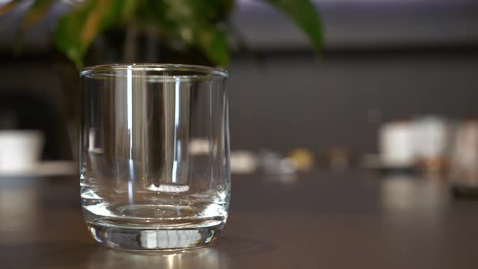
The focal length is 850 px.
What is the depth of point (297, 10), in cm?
64.2
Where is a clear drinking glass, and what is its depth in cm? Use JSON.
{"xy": [155, 155], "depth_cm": 43.3}
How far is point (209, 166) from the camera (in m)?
0.444
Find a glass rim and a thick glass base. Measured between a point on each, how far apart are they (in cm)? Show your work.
Glass rim: pixel (159, 68), depth ≈ 43.0 cm
Thick glass base: pixel (155, 233), depth ≈ 42.0 cm
Offset in the image plane ≈ 8.3 cm
Depth offset = 43.0 - 42.0 = 1.0 cm
Distance = √(offset in the image plane² + depth offset²) = √(8.3² + 1.0²) = 8.4 cm
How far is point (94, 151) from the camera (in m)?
0.443
